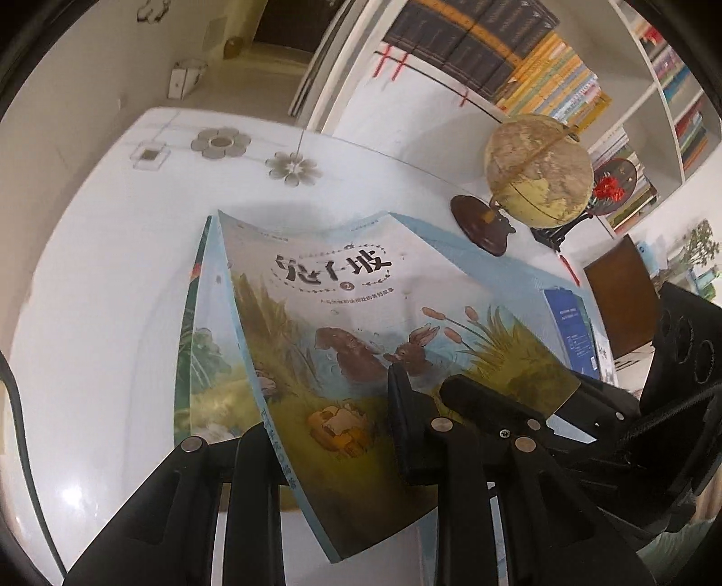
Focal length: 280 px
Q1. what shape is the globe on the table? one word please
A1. round

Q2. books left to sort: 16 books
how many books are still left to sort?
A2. there are 16 books left to sort.

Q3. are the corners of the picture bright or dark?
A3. dark, nearly black

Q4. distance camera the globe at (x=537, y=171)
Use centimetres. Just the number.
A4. 27.4

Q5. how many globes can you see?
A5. just one

